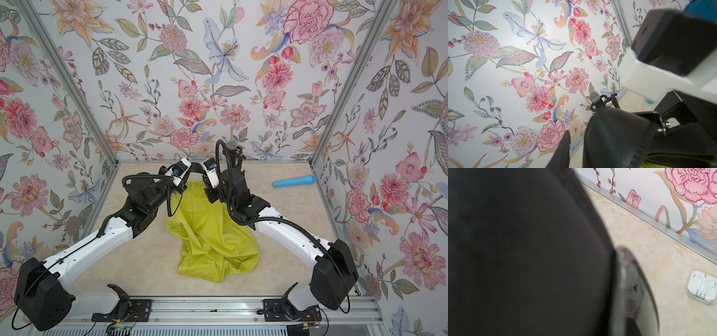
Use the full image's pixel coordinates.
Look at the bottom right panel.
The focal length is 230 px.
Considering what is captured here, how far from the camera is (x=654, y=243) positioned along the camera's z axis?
1.746 ft

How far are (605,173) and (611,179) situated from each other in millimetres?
25

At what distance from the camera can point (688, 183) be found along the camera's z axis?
47.1cm

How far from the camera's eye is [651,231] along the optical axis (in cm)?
55.4

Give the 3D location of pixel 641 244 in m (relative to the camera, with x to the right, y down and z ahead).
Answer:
(0.142, -0.016, 0.535)

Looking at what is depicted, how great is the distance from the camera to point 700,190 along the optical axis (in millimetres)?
454

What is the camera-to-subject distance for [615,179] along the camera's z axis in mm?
650

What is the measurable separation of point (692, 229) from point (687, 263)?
9.2 cm

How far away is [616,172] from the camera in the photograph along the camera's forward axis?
63.4 cm

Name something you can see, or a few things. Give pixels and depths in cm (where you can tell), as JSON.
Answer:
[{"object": "white earphone case", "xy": [702, 287], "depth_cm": 42.6}, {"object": "glossy buckle plate", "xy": [634, 328]}]

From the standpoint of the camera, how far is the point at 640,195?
60.6cm

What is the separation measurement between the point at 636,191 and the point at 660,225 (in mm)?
108

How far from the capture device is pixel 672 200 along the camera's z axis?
20.73 inches

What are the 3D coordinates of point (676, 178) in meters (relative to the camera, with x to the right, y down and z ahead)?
(0.214, -0.158, 0.489)
